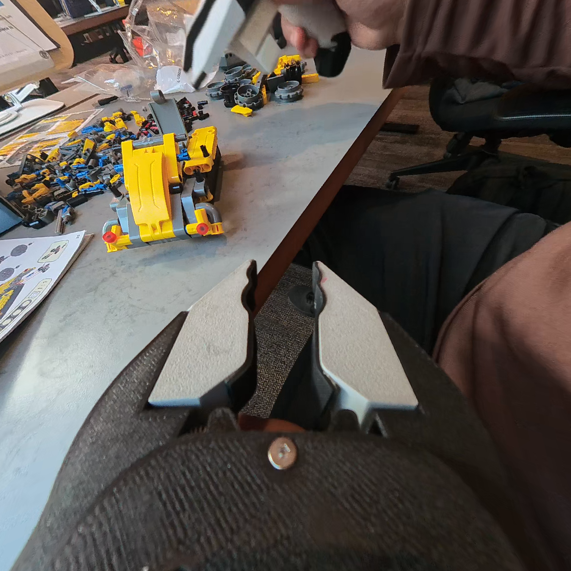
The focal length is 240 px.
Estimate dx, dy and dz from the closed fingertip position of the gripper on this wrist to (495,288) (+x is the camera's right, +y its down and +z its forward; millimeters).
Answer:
(145, 17, 12)

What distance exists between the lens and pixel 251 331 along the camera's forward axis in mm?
85

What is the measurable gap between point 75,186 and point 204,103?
0.751 feet

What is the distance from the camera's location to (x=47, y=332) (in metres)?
0.161

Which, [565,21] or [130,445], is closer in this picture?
[130,445]

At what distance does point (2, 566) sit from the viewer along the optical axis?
9.5 cm

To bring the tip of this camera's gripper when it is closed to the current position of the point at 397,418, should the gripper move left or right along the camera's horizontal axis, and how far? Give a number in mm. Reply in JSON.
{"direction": "right", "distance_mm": 28}

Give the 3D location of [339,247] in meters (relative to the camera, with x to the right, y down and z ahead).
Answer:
(0.068, -0.047, 0.301)

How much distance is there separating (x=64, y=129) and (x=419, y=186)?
134.4cm

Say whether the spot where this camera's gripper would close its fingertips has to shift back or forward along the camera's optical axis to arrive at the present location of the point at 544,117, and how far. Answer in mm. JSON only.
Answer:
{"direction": "forward", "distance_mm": 93}

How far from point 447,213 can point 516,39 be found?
148 millimetres

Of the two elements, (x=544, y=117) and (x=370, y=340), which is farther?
(x=544, y=117)

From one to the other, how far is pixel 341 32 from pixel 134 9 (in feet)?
1.455

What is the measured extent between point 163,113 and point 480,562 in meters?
0.289

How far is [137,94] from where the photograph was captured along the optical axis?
17.24 inches

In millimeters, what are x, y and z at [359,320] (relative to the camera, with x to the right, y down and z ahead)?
(28, 13, 89)

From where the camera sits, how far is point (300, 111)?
31.1 centimetres

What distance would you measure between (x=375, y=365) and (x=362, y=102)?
0.346 metres

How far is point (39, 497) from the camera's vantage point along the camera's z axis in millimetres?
107

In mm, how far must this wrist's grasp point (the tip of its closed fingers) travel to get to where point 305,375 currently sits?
176

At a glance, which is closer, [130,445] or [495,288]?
[130,445]

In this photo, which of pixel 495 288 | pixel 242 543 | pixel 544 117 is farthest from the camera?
pixel 544 117

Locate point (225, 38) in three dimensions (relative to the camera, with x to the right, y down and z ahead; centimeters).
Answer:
(-4.6, -19.2, 18.6)

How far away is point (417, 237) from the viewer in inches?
10.97

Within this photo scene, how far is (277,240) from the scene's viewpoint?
0.591 ft

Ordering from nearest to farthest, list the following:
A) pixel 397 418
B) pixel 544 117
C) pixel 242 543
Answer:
pixel 242 543 < pixel 397 418 < pixel 544 117

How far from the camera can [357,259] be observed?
287 mm
